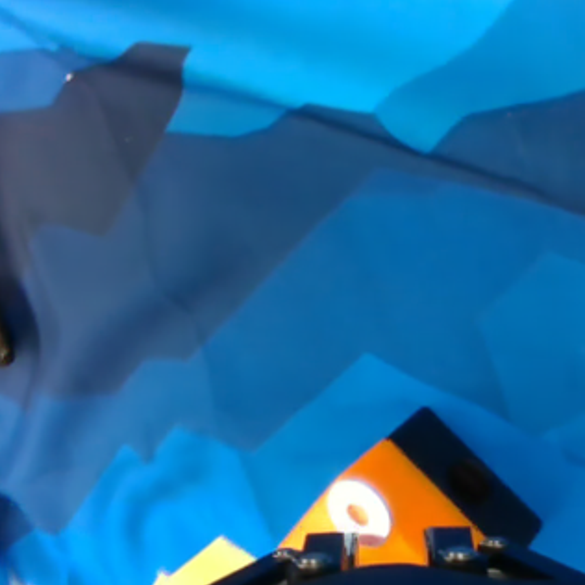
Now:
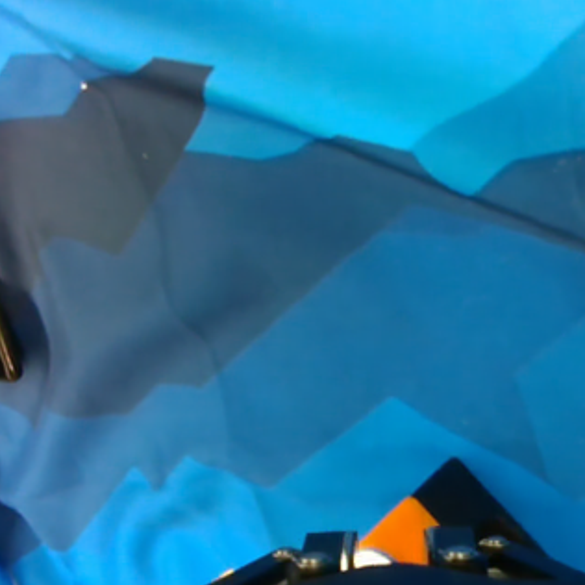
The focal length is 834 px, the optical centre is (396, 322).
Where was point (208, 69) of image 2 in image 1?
[186, 50]
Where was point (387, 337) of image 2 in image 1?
[358, 296]
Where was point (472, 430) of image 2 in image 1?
[440, 379]
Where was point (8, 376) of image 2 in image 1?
[0, 362]
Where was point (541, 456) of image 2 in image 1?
[503, 398]
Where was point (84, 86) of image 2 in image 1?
[69, 76]
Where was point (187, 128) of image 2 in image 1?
[168, 110]
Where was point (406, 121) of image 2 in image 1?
[367, 86]
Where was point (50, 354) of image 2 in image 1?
[40, 338]
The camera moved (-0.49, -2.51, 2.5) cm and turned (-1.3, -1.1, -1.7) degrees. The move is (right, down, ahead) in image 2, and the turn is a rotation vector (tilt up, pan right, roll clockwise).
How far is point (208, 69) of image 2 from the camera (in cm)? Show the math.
Same point in image 1: (186, 50)
Lens distortion: small
With the camera's turn undone = (186, 50) rotated by (1.3, 1.1, 1.7) degrees = (210, 24)
Shift in y = 24 - 69 = -45 px
Pixels from centre = 24 - 322 = -298 px
Depth = (focal length * move down - pixels from centre * move ahead) / shift = (834 * (-2.51) - (-298) * 2.5) / (-45) = (-2093.34 - (-745)) / (-45) = -1348.34 / (-45) = 30.0 cm
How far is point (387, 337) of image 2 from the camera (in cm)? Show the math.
Same point in image 1: (358, 296)
Lens distortion: small
With the camera's turn undone = (358, 296) rotated by (1.3, 1.1, 1.7) degrees = (375, 276)
Shift in y = 276 - 337 = -61 px
Pixels from centre = 276 - 322 = -46 px
Depth = (focal length * move down - pixels from centre * move ahead) / shift = (834 * (-2.51) - (-46) * 2.5) / (-61) = (-2093.34 - (-115)) / (-61) = -1978.34 / (-61) = 32.4 cm
